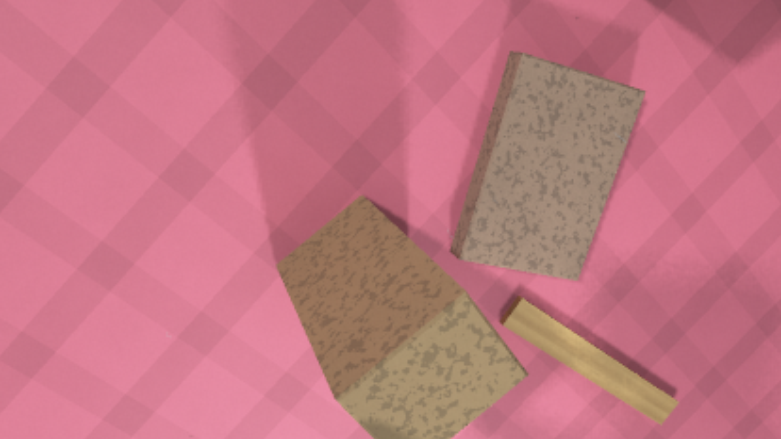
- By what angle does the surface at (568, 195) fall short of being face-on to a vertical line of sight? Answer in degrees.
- Approx. 0°.
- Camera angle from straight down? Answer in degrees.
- Approx. 23°.
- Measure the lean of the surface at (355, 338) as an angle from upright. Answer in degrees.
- Approx. 0°.
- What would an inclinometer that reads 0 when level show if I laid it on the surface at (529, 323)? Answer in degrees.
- Approx. 0°.
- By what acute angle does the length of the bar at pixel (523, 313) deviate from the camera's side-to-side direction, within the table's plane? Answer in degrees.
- Approx. 36°.
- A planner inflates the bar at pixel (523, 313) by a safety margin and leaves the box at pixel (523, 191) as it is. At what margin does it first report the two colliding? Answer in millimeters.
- Approx. 12 millimetres.
